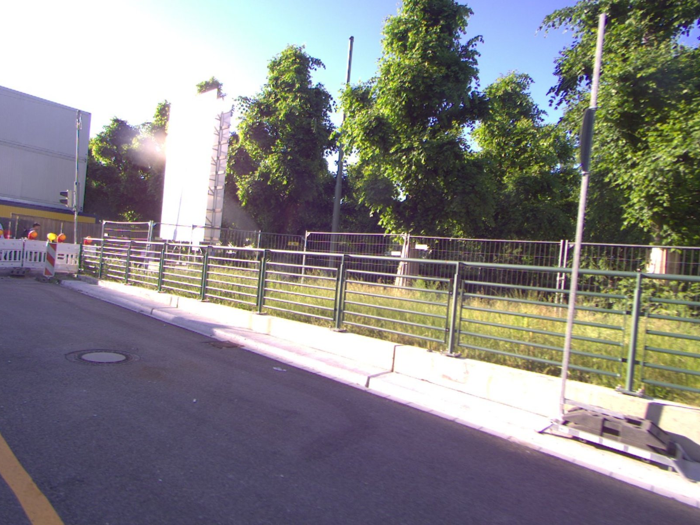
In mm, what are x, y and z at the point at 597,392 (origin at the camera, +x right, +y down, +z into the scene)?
(2608, 1325, 4622)

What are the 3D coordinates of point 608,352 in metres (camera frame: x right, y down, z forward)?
(3.19, 1.07, 5.43)

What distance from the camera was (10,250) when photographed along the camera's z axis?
13881mm

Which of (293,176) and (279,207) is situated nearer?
(293,176)

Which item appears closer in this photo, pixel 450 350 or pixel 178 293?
pixel 450 350

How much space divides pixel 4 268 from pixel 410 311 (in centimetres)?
1407

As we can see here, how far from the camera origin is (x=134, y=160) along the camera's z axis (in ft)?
88.8

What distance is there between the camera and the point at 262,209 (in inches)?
726

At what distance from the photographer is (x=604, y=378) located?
5.16m

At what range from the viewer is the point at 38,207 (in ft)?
78.6

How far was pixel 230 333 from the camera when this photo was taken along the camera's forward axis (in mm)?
7702

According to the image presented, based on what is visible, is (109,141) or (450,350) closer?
(450,350)

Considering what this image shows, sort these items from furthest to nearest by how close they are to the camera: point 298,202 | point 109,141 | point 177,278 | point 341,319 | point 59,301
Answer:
point 109,141 → point 298,202 → point 177,278 → point 59,301 → point 341,319

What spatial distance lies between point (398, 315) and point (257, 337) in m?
2.54

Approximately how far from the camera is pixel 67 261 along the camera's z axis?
52.5ft

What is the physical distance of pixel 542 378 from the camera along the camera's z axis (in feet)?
16.6

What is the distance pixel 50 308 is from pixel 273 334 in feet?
16.3

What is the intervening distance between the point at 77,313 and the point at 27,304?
147 centimetres

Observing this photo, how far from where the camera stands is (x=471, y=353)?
6.07 meters

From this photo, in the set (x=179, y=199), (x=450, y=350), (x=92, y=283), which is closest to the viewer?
(x=450, y=350)

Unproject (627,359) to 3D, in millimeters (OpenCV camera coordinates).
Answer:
(3272, 1104, 5197)

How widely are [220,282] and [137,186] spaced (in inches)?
749

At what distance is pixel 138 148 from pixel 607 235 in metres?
29.7
